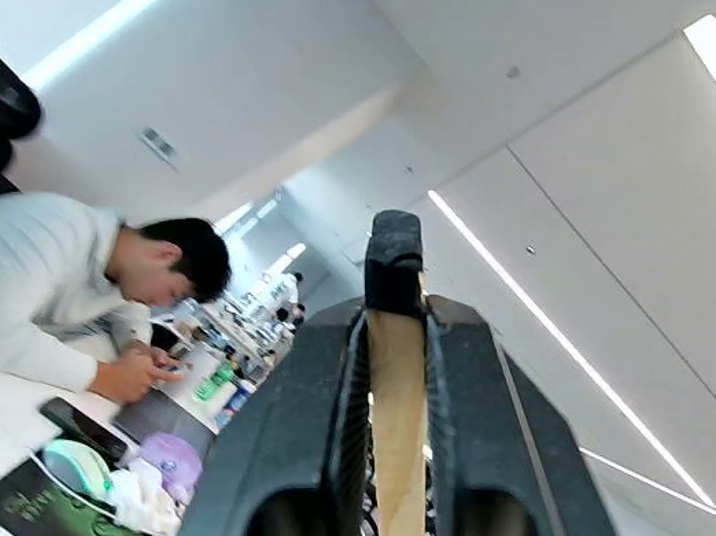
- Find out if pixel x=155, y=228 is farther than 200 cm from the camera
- No.
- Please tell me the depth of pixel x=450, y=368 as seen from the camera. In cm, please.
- Looks like 6.4 cm.
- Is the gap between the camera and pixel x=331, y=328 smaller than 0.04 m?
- No.
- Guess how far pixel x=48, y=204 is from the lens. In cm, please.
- It's about 92.3 cm away.
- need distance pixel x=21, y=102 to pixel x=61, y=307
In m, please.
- Just about 0.597 m.
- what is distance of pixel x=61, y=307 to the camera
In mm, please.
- Its depth is about 1034 mm.
